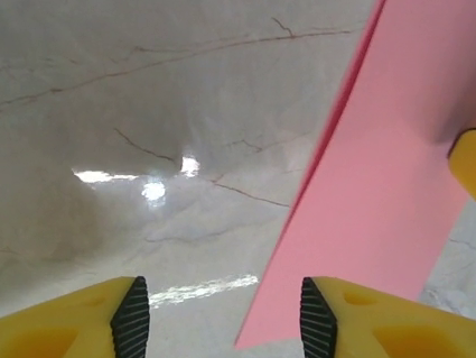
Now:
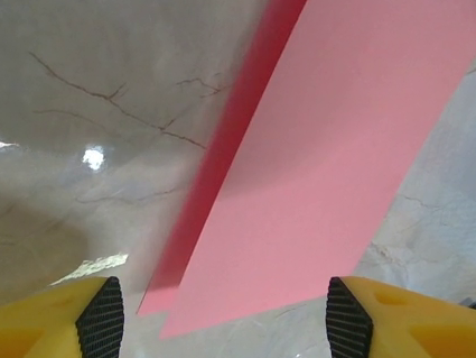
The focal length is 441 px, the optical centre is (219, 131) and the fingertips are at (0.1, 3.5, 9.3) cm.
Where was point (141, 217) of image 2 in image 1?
[197, 254]
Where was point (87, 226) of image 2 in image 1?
[154, 260]
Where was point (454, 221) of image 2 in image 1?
out of view
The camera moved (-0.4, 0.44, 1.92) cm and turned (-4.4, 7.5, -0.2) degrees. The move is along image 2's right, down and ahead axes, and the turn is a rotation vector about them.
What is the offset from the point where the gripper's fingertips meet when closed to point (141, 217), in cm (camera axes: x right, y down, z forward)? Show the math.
Match in image 1: (197, 254)
Lens distortion: small
Without the rotation = (197, 254) rotated by (4.4, -7.5, 0.2) degrees = (139, 220)
Shift in y = 220 - 217 = 3 px, too small to triangulate
Depth by eye ~ 9.8 cm
Right of the camera = (x - centre x) * depth / focal length = (141 - 219) * 9.8 / 441 = -1.7 cm
Down from the camera = (y - centre y) * depth / focal length = (217 - 131) * 9.8 / 441 = 1.9 cm
Offset = (right, down, depth) - fingertips = (-1.7, 1.9, 9.8) - (0.1, 3.5, 9.3) = (-1.8, -1.6, 0.5) cm
Between the fingers? maybe
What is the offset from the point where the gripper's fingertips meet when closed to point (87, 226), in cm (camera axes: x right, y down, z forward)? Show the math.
Match in image 1: (154, 260)
Lens distortion: small
Without the rotation = (154, 260) rotated by (4.4, -7.5, 0.2) degrees = (95, 227)
Shift in x = 95 - 87 = 8 px, too small to triangulate
Depth by eye ~ 9.0 cm
Right of the camera = (x - centre x) * depth / focal length = (87 - 219) * 9.0 / 441 = -2.7 cm
Down from the camera = (y - centre y) * depth / focal length = (226 - 131) * 9.0 / 441 = 1.9 cm
Offset = (right, down, depth) - fingertips = (-2.7, 1.9, 9.0) - (0.1, 3.5, 9.3) = (-2.8, -1.6, -0.3) cm
Between the fingers? maybe
